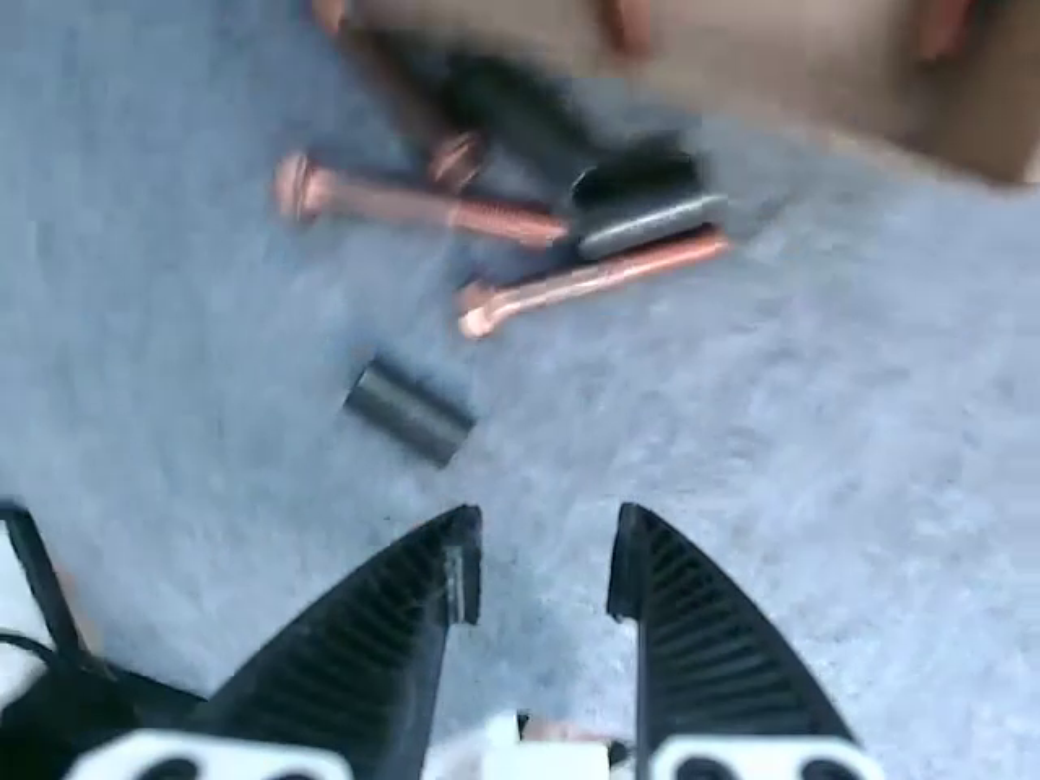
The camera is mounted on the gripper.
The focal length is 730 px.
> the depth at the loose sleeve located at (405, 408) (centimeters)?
roughly 20.2 cm
